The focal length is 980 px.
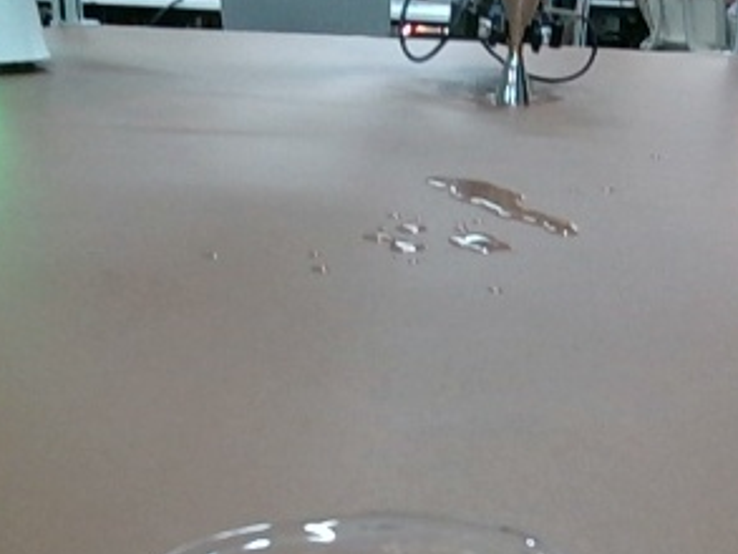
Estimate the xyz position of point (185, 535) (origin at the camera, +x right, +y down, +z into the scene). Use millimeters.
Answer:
(-48, 68, 259)

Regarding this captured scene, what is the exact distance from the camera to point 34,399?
0.335 m

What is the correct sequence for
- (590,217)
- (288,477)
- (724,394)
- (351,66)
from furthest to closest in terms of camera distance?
1. (351,66)
2. (590,217)
3. (724,394)
4. (288,477)

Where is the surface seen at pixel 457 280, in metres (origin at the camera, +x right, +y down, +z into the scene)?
(0.042, 0.002, 0.463)

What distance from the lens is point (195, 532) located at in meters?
0.260

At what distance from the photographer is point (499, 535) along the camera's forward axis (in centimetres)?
24.8

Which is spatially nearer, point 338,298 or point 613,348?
point 613,348

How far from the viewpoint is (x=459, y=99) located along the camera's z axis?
1023 mm

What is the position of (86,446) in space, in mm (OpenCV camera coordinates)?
(-86, 52, 304)

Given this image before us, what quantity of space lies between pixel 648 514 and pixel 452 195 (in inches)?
14.80

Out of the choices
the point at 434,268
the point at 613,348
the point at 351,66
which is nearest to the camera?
the point at 613,348

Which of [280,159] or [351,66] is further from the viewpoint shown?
[351,66]

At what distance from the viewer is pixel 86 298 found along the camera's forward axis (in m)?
0.431

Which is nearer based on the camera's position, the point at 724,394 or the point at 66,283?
the point at 724,394

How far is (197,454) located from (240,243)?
22.8 centimetres

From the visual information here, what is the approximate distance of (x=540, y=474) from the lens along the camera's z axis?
0.950 feet

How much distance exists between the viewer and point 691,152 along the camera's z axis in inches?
31.05

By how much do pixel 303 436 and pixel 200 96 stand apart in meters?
0.722

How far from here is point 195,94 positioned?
39.28 inches

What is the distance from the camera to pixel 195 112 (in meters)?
0.900

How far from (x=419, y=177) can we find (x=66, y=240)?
0.250 metres

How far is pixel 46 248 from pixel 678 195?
0.394 meters

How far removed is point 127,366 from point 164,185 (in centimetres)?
28.8
